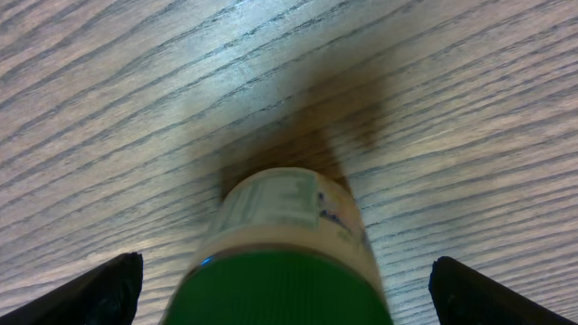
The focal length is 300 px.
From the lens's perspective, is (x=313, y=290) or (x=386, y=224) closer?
(x=313, y=290)

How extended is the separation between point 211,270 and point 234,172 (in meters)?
0.065

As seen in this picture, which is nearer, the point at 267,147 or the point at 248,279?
the point at 248,279

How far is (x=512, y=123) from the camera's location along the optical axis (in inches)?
4.99

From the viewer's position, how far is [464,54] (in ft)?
0.390

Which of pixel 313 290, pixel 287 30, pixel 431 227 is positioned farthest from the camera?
pixel 431 227

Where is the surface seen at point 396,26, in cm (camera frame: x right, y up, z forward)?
(4.2, 5.3, 11.6)

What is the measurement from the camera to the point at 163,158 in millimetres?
137

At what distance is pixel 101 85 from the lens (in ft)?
0.416

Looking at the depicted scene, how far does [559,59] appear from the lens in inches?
4.66

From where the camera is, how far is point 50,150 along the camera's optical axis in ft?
0.450

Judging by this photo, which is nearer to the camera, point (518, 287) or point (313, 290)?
point (313, 290)

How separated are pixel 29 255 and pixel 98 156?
0.073 m

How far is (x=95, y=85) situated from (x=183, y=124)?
4.0cm

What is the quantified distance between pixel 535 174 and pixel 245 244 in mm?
134

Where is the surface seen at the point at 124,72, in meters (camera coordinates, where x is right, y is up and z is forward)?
(-0.069, 0.038, 0.125)

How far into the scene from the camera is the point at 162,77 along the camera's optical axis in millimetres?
125

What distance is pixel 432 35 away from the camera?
0.117 meters

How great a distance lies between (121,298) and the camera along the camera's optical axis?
8.4cm

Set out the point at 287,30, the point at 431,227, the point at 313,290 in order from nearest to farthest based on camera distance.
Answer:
1. the point at 313,290
2. the point at 287,30
3. the point at 431,227

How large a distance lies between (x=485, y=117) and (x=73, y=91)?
0.577ft

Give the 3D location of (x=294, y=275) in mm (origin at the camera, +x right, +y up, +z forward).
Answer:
(1, -27, 72)

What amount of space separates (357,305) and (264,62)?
0.308 ft
